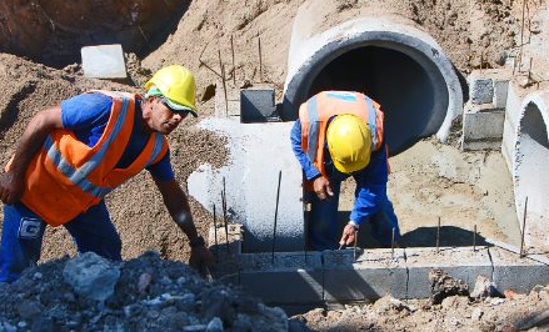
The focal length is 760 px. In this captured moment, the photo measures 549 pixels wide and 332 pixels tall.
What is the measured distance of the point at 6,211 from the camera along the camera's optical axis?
3.88 m

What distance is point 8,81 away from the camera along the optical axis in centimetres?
589

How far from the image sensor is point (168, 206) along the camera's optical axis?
4.12 m

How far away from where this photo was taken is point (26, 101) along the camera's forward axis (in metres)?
5.77

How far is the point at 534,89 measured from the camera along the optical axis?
6366mm

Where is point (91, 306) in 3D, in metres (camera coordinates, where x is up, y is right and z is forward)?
(-0.53, -0.69, 2.87)

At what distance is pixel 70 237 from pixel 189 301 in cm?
226

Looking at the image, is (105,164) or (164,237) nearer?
(105,164)

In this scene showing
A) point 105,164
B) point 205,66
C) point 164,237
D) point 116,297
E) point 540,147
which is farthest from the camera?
point 205,66

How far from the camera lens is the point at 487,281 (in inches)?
186

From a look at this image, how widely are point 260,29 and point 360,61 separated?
3.75ft

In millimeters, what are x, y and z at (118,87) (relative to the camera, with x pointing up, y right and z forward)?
(695, -1389, 6745)

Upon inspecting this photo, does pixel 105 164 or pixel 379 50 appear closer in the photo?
pixel 105 164

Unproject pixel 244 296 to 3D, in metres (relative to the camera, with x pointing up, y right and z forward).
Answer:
(-0.52, -0.12, 3.03)

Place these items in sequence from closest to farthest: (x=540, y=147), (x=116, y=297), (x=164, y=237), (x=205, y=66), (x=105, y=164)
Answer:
(x=116, y=297)
(x=105, y=164)
(x=164, y=237)
(x=540, y=147)
(x=205, y=66)

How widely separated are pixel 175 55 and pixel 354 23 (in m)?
2.33

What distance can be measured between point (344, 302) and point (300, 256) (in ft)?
1.37

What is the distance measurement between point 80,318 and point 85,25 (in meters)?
6.49

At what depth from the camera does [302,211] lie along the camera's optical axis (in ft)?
16.1

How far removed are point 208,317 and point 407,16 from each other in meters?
5.02

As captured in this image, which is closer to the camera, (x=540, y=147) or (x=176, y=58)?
(x=540, y=147)

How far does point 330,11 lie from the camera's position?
7.13m

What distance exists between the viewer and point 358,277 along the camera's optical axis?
479 centimetres
